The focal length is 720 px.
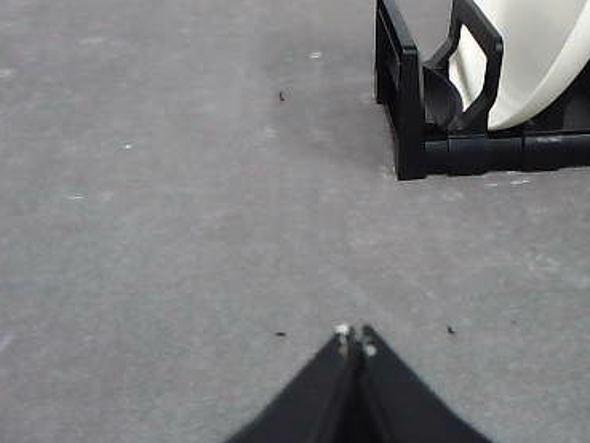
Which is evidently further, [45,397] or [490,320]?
[490,320]

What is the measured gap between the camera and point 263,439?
9.1cm

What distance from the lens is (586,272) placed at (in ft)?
1.104

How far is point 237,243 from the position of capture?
37.0 cm

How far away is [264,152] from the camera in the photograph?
44.8 cm

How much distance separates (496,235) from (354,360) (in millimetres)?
269

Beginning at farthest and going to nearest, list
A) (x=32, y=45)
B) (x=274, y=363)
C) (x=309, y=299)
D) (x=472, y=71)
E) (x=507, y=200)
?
1. (x=32, y=45)
2. (x=472, y=71)
3. (x=507, y=200)
4. (x=309, y=299)
5. (x=274, y=363)

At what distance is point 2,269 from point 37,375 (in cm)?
8.0

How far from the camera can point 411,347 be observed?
30.3 cm

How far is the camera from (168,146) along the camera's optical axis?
1.513ft

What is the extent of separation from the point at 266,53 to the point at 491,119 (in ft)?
0.775

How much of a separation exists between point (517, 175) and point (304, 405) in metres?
0.342

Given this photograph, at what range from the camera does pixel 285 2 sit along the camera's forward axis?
0.697 meters

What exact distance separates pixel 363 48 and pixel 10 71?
0.274 m

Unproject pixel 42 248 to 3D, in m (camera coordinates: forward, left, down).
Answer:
(0.375, 0.125, 0.013)

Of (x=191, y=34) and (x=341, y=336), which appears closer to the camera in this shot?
(x=341, y=336)

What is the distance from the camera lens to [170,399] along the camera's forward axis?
288 millimetres

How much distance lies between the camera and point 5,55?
1.975ft

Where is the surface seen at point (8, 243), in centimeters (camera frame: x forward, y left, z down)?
(37.9, 14.3, 1.1)

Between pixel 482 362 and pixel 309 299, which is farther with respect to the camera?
pixel 309 299

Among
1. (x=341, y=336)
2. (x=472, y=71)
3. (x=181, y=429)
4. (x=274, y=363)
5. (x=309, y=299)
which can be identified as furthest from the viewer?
(x=472, y=71)

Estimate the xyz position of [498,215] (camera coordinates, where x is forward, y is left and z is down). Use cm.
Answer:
(38.0, -10.8, -0.3)

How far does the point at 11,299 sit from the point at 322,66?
0.307m
